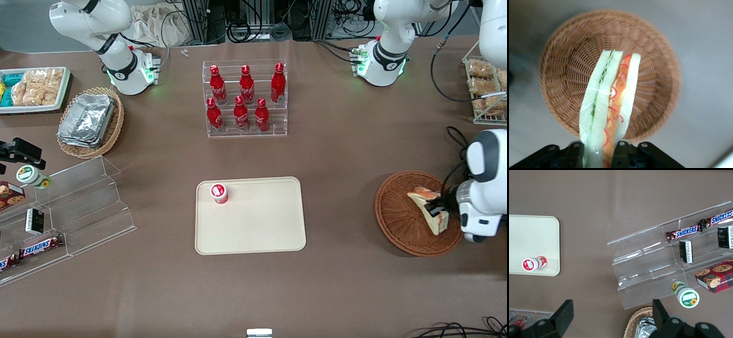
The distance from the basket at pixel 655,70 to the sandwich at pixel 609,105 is twenty centimetres.
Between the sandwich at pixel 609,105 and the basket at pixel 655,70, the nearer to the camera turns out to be the sandwich.
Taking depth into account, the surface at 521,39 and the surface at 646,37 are twenty-nine centimetres apart.
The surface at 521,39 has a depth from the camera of thirty-two centimetres.
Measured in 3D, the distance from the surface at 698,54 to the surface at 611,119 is twenty-seven centimetres.
